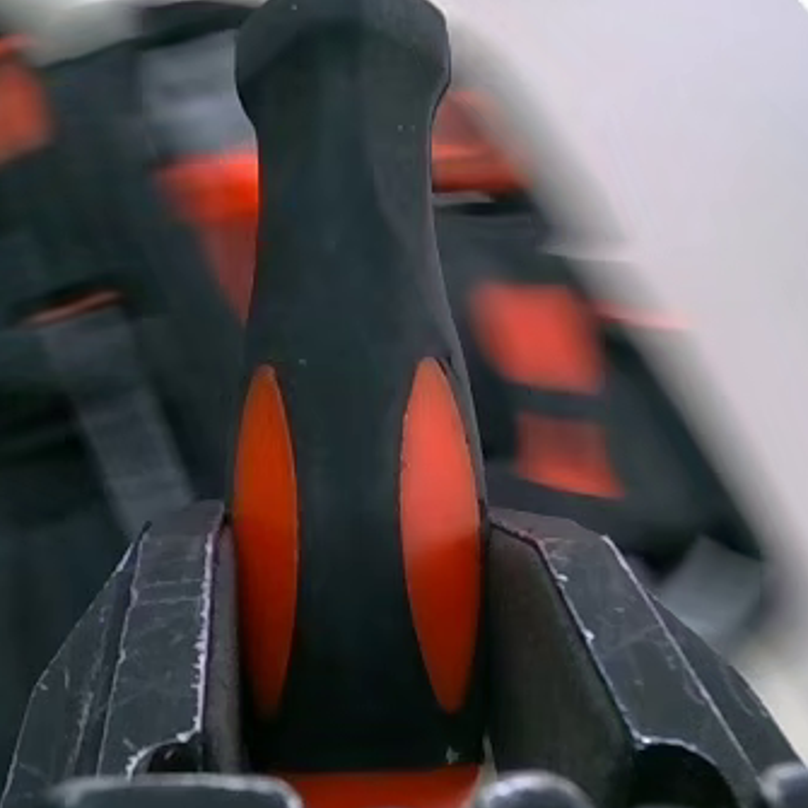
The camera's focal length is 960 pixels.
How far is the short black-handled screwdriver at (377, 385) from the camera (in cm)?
9.5
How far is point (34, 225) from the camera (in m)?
0.24
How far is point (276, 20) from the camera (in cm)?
10.5
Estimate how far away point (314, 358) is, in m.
0.09
